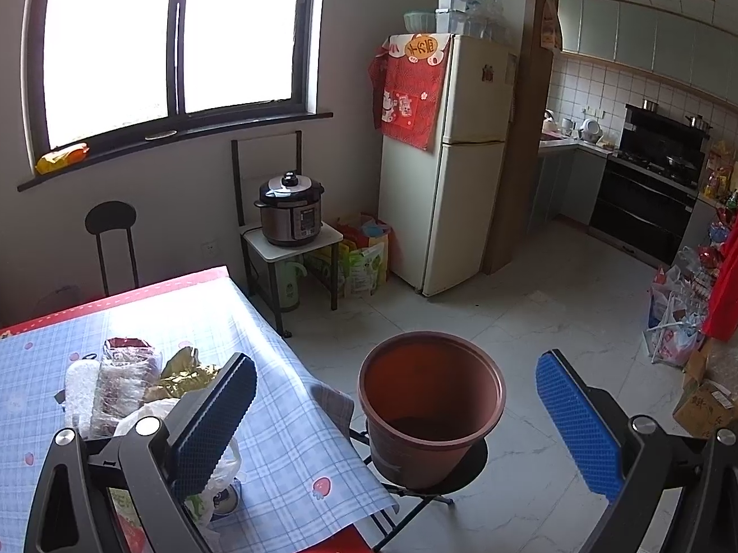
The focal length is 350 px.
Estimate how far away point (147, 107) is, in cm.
114.8
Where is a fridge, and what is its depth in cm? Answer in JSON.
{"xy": [437, 194], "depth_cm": 159.8}
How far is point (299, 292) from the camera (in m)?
1.85
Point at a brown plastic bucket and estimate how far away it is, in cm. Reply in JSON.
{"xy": [430, 394], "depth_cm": 69.4}
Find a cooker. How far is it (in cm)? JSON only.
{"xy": [287, 204], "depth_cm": 131.9}
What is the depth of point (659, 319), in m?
1.66
